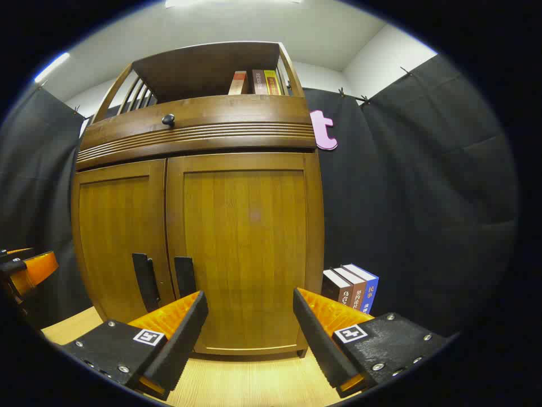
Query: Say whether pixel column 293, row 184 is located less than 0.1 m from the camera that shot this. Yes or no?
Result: no
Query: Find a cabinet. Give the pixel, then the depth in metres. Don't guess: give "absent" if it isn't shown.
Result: column 243, row 249, 0.31 m
